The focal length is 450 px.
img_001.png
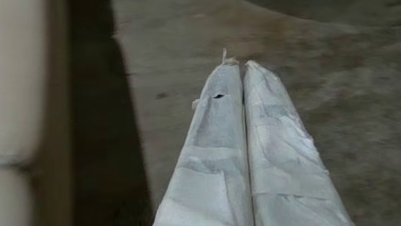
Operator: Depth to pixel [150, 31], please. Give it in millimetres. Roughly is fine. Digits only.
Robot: 1236
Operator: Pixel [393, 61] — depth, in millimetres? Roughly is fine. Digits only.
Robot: 1167
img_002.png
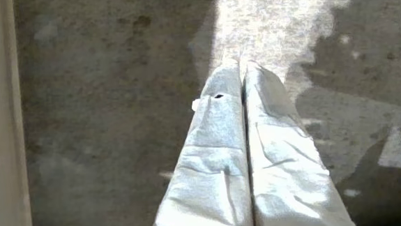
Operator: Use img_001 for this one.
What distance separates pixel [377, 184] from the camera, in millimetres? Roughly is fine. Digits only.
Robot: 905
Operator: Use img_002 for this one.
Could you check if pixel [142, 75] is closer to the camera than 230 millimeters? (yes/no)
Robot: No
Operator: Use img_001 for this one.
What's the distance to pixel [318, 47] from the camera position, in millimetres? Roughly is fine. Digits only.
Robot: 1204
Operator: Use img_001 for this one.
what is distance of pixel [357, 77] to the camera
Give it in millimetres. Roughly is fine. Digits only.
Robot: 1122
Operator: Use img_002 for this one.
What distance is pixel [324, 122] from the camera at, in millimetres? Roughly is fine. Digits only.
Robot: 462
